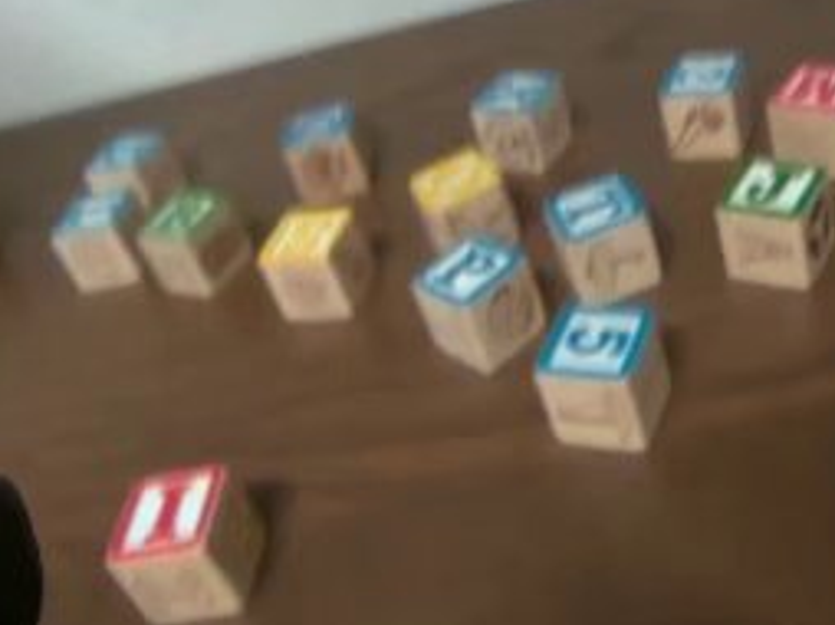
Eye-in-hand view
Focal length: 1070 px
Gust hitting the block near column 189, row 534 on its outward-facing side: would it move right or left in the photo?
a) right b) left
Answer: a
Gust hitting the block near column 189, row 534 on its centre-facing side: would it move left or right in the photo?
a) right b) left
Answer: b
